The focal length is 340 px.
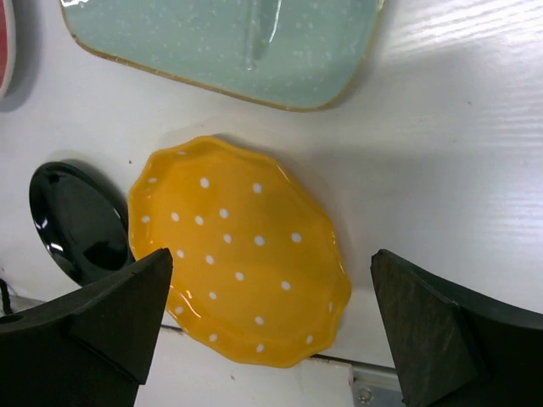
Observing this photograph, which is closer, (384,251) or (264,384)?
(384,251)

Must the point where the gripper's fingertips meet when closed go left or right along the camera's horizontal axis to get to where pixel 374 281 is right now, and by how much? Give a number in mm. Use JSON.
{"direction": "right", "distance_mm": 45}

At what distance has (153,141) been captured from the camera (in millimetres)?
268

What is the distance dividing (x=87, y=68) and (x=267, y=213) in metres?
0.192

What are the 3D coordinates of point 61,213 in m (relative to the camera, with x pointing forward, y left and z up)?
(0.353, 0.231, -0.006)

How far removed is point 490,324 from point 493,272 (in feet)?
0.492

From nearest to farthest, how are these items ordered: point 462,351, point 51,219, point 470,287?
1. point 462,351
2. point 470,287
3. point 51,219

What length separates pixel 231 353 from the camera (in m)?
0.291

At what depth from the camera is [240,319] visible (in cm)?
28.9

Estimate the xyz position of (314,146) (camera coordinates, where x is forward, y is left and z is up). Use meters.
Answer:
(0.211, -0.023, 0.039)

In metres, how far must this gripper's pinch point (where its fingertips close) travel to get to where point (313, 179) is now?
0.086

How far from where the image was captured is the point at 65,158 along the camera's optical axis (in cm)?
32.6

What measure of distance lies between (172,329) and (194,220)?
0.494ft

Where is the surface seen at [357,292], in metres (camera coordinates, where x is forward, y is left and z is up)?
(0.237, -0.057, -0.060)

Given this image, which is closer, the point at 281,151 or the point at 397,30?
the point at 397,30

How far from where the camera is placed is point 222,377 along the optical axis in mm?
338

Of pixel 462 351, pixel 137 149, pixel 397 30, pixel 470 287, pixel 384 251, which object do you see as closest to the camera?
pixel 462 351

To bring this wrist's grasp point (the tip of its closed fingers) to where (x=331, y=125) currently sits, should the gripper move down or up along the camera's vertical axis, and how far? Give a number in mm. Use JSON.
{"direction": "up", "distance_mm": 71}

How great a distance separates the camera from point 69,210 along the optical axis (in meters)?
0.347

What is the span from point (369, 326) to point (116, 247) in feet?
0.818

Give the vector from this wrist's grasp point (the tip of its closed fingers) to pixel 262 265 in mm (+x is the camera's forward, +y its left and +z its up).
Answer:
(107, 9, -23)

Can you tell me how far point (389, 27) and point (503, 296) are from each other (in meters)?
0.166

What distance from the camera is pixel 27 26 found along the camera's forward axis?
0.921 feet

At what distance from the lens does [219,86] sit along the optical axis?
199 mm

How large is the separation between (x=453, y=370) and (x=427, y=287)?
0.076 feet

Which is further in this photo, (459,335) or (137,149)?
(137,149)

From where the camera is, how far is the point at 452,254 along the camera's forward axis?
199 mm
